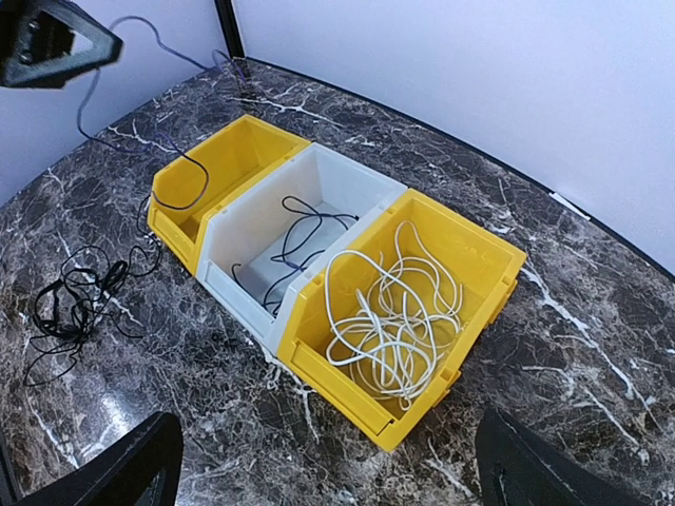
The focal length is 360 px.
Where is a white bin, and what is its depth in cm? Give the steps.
Position in the image: (247, 232)
Opposite edges: (226, 308), (345, 157)
Apparent size = √((345 − 226)² + (308 − 157)²) = 192 px
Physical size ≈ 18.3 cm
Distance from the camera = focal length × physical size / apparent size = 360 × 18.3 / 192 = 34.3 cm
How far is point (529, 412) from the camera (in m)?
0.253
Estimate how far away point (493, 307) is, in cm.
23.6
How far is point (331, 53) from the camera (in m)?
0.593
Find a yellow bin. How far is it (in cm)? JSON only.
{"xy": [481, 260], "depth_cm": 28.9}
